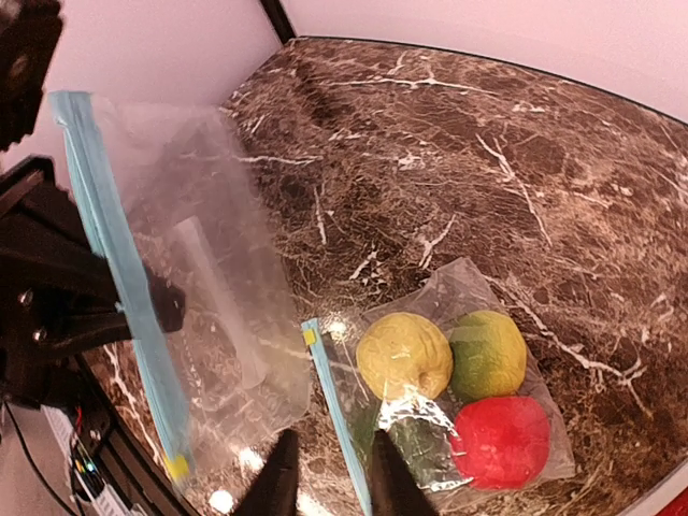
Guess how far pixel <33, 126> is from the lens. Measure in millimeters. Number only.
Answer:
97
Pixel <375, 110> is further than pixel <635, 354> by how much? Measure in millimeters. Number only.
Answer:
236
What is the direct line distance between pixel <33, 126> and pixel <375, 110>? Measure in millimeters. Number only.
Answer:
451
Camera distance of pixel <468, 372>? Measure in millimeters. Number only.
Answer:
242
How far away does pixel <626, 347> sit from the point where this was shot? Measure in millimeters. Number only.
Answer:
255
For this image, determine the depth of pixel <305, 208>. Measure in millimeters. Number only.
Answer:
439
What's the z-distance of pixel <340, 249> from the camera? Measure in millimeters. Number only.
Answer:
397
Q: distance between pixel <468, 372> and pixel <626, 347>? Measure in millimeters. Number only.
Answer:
170
